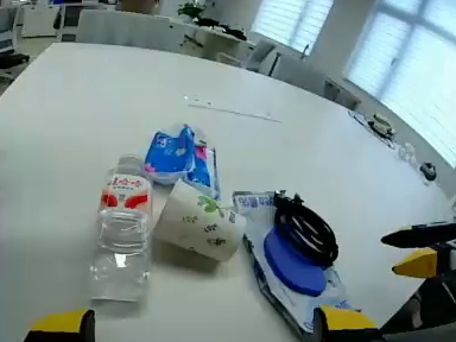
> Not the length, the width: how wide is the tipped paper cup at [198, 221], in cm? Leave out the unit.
7.9
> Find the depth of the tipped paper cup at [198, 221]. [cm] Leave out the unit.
22.8
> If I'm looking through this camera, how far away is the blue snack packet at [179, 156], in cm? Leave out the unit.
37.1
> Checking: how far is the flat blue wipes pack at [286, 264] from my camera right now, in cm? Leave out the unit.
27.8
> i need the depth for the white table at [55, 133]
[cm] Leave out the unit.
33.8
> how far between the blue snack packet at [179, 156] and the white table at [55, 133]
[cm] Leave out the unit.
20.7
